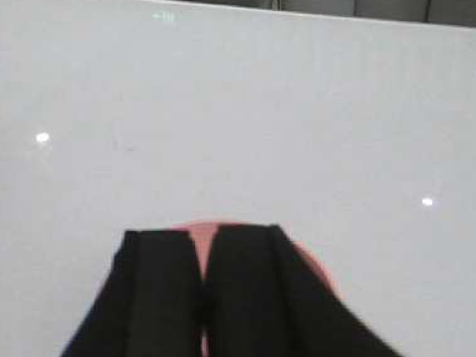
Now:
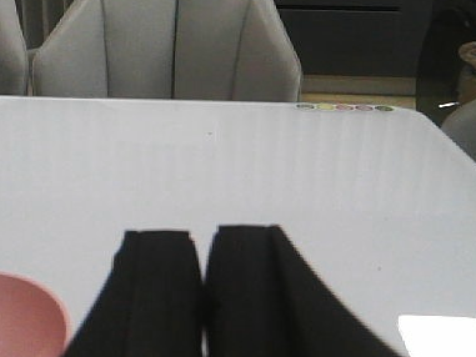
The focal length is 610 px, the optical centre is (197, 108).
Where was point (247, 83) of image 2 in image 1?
out of view
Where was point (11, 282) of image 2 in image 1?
hidden
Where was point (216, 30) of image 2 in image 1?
out of view
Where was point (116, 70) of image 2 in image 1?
out of view
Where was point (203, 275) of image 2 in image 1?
on the gripper
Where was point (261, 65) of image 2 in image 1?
out of view
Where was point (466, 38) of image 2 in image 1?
out of view
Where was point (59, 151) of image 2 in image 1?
[309, 79]
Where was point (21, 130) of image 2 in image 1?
[271, 50]
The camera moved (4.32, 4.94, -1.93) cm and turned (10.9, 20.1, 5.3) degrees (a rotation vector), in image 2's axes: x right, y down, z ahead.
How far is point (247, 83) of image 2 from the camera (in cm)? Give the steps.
Same point in image 1: out of view, so can't triangulate
Depth ≈ 109.8 cm
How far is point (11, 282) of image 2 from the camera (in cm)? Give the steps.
Same point in image 1: hidden, so can't triangulate
Depth ≈ 35.6 cm
